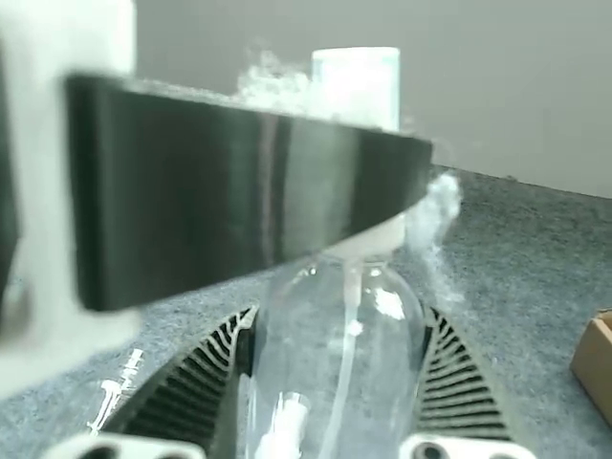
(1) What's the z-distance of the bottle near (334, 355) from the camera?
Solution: approx. 0.108 metres
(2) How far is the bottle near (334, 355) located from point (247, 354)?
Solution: approx. 0.025 metres
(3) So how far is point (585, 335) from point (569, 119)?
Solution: approx. 0.237 metres
